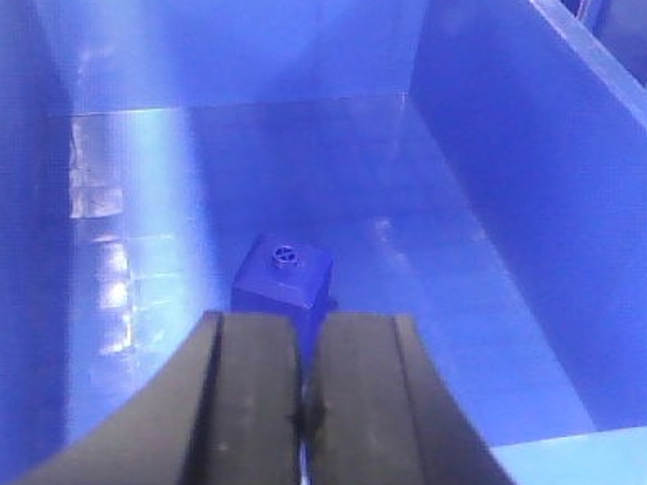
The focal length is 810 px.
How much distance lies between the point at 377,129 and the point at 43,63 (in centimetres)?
26.5

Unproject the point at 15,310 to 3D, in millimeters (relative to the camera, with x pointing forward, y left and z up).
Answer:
(422, 160, -36)

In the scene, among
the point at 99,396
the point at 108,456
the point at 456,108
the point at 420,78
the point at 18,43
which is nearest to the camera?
the point at 108,456

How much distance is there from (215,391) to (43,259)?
449 millimetres

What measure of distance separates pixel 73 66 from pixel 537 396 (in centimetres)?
40.6

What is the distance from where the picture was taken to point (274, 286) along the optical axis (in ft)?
1.41

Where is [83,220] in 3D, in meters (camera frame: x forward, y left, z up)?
(0.555, 0.165, 0.015)

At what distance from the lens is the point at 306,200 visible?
1.940 feet

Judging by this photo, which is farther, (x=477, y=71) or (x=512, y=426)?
(x=477, y=71)

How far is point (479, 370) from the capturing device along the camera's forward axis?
48.8cm

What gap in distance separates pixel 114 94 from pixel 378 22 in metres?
0.22

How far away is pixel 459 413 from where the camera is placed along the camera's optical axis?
97mm

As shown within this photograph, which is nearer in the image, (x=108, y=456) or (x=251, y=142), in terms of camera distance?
(x=108, y=456)

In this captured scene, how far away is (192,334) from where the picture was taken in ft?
0.37

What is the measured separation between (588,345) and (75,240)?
32.5cm

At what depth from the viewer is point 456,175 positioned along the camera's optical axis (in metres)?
0.62

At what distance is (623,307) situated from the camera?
431 mm

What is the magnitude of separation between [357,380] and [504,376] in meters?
0.40

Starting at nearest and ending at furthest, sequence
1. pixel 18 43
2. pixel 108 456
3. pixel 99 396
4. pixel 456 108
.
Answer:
pixel 108 456 → pixel 99 396 → pixel 18 43 → pixel 456 108

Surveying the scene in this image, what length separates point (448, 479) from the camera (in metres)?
0.08

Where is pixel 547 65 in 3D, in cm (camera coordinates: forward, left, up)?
(48.1, -13.1, 10.5)

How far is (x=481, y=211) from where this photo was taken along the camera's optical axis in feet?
1.91

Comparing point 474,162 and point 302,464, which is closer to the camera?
point 302,464
